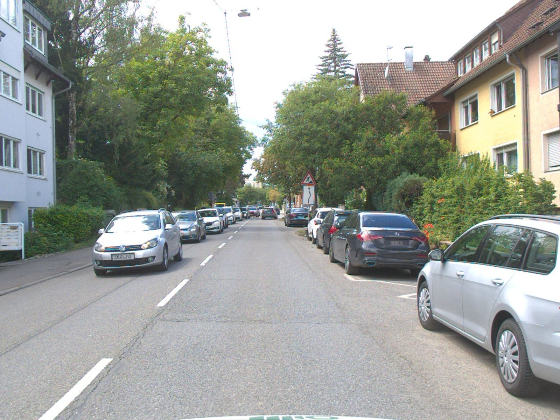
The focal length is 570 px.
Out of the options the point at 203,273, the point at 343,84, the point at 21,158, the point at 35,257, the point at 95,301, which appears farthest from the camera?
the point at 343,84

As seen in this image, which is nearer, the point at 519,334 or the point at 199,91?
the point at 519,334

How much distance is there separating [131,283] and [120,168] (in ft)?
79.3

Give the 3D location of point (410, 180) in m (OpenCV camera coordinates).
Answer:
(5.22, -1.12, 22.83)

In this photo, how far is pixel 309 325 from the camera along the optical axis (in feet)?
24.6

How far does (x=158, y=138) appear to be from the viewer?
37.9 metres

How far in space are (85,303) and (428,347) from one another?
5.82 m

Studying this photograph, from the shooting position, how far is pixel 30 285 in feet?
40.3

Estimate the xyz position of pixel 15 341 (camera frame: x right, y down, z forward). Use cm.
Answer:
(-324, 154, 684)

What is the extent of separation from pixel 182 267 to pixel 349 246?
170 inches

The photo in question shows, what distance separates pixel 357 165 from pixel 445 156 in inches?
164

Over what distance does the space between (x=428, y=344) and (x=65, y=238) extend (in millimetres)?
17922

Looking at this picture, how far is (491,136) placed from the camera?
85.4ft

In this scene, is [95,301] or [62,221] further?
[62,221]

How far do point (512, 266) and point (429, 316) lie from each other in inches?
95.5

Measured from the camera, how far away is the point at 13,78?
863 inches

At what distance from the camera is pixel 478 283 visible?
5.68 m

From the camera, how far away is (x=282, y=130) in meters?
29.4

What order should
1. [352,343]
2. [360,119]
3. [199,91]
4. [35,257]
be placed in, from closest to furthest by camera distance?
[352,343] < [35,257] < [360,119] < [199,91]

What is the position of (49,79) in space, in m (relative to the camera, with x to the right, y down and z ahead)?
(-11.06, -5.96, 26.75)

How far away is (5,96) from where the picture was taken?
2119cm

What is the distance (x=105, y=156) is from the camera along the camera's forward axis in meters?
34.9

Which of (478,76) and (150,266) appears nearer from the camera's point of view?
(150,266)
